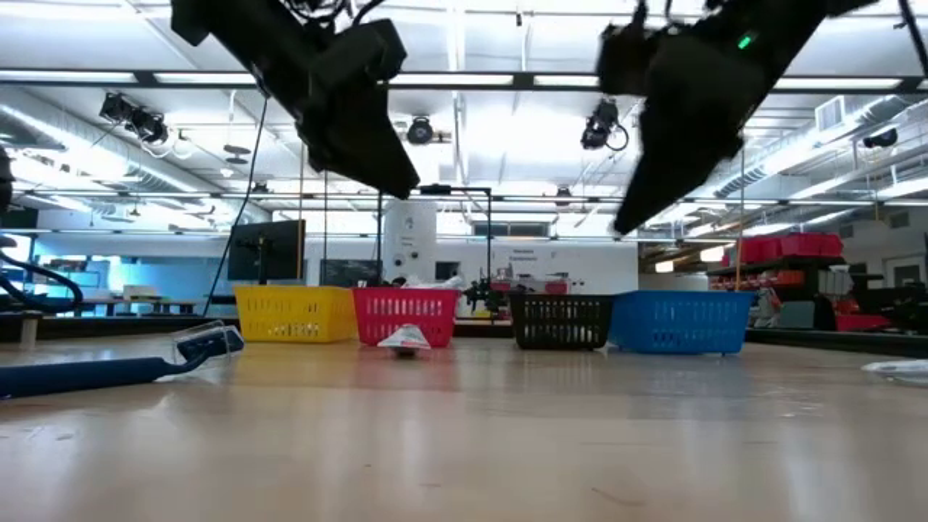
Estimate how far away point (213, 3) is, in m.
0.34
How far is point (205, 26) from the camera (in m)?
0.37
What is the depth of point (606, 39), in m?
0.32
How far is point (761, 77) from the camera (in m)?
0.23
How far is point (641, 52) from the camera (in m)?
0.31
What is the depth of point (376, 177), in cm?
41.2
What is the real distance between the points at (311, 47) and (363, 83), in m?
0.06
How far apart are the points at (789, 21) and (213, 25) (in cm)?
39.1
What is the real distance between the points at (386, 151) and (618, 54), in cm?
17.8
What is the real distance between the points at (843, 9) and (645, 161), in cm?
16.4
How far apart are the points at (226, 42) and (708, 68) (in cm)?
33.4
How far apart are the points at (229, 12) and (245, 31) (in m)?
0.02
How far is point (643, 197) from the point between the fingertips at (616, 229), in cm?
2.9
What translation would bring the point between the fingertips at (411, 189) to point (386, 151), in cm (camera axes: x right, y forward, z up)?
-1.5, -3.6, 2.3
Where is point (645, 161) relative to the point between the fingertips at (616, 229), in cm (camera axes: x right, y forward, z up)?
1.2, -2.2, 4.4
